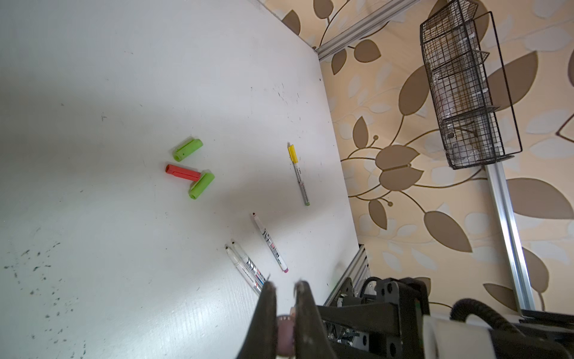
(1) For this image, is the red cap at (182, 173) less than 0.12 meters away from the camera? Write 1 for yes and 0 for no.
Solution: 0
(2) Does the camera see the green caps at (202, 185) from a shorter distance than the yellow-capped pen at (299, 176)? Write 1 for yes and 0 for no.
Solution: 1
(3) How far is the surface at (50, 49) away from the yellow-capped pen at (299, 176)?
Solution: Roughly 0.388 meters
